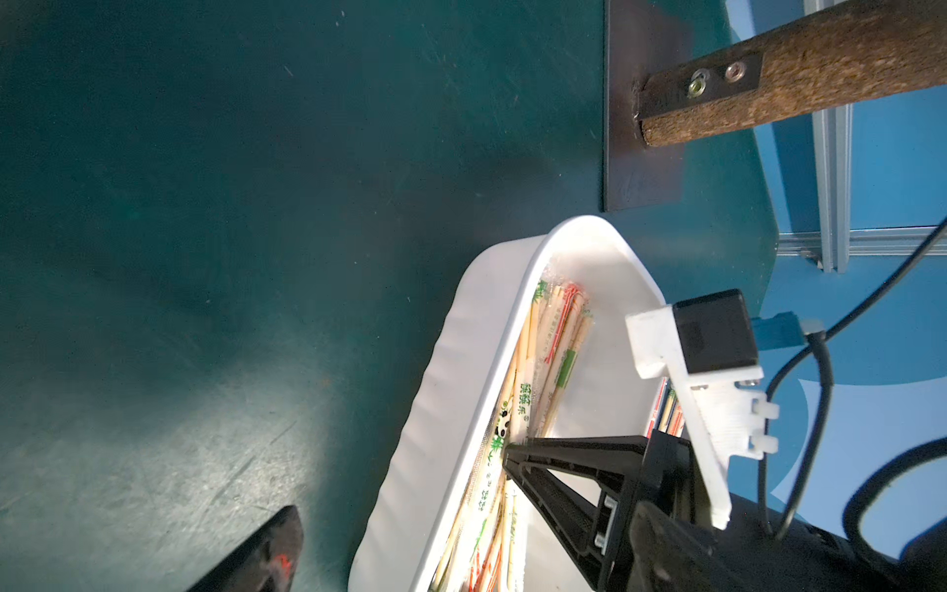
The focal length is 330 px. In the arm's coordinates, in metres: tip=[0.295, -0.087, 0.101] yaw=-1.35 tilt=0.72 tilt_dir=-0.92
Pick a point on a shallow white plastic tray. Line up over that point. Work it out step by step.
Shallow white plastic tray: at (606, 405)
Going straight down, the gripper lands at: (358, 393)
Offset right in the image ≈ 0.162 m
Offset up in the image ≈ -0.041 m
Image right, in the arm's axes = (cos(yaw), sin(yaw)) = (cos(-1.35), sin(-1.35)) = (0.219, -0.976)
Image up, in the arm's axes = (-sin(yaw), cos(yaw)) = (0.976, 0.219)
Move = offset right * image right + offset up * image up = 0.162 * (0.219, -0.976) + (-0.041) * (0.976, 0.219) = (-0.005, -0.167) m
New position = tip + move = (0.295, -0.087) + (-0.005, -0.167) = (0.290, -0.254) m
Length of the move = sqrt((-0.005)^2 + (-0.167)^2) = 0.167 m
Lined up before the move (within 0.02 m)? 0.167 >= 0.02, so no
